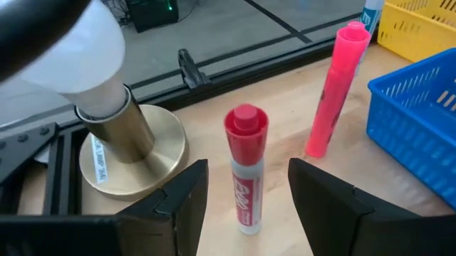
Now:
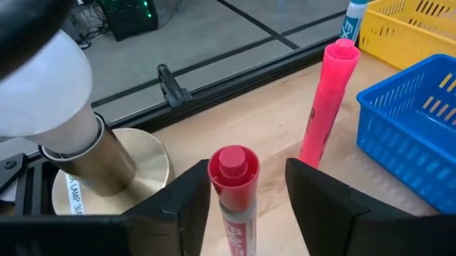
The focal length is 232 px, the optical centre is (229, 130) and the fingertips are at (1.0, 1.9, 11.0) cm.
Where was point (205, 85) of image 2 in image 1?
[223, 71]
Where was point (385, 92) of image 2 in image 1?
[398, 82]
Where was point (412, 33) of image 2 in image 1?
[433, 28]
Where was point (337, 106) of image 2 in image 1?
[346, 87]
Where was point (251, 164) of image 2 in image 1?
[261, 119]
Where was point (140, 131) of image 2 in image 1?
[161, 109]
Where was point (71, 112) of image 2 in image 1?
[104, 78]
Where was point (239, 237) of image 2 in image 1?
[247, 196]
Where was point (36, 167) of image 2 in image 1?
[66, 135]
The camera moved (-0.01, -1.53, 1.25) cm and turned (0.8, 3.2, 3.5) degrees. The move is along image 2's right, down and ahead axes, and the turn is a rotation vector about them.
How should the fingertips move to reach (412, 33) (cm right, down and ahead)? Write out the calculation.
Same point in image 1: (433, 28)
Lens distortion: small
Without the rotation = (433, 28) rotated by (-0.8, -3.2, -3.5) degrees = (404, 25)
Disparity in x = 404 - 412 = -8 px, too small to triangulate
Depth ≈ 25.2 cm
Right of the camera ≈ 20.2 cm
Down from the camera ≈ -10.8 cm
Offset = (right, down, depth) - fingertips = (20.2, -10.8, 25.2) - (1.0, 1.9, 11.0) = (19.2, -12.7, 14.2) cm
Would closing now pinch that exact spot? no
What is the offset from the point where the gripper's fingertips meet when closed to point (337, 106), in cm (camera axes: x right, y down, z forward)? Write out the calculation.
Same point in image 1: (346, 87)
Lens distortion: small
Without the rotation = (346, 87) rotated by (-0.8, -3.2, -3.5) degrees = (327, 85)
Disparity in y = 85 - 106 = -21 px
Pixels from centre = 85 - 130 = -45 px
Depth = (focal length × move down - pixels from centre × move ahead) / disparity = (232 × (-1.53) - (-45) × 1.25) / (-21) = (-354.96 - (-56.25)) / (-21) = -298.71 / (-21) = 14.2 cm
Right of the camera = (x - centre x) × depth / focal length = (337 - 229) × 14.2 / 232 = 6.6 cm
Down from the camera = (y - centre y) × depth / focal length = (106 - 130) × 14.2 / 232 = -1.5 cm
Offset = (right, down, depth) - fingertips = (6.6, -1.5, 14.2) - (1.0, 1.9, 11.0) = (5.6, -3.4, 3.2) cm
Would closing now pinch that exact spot? no
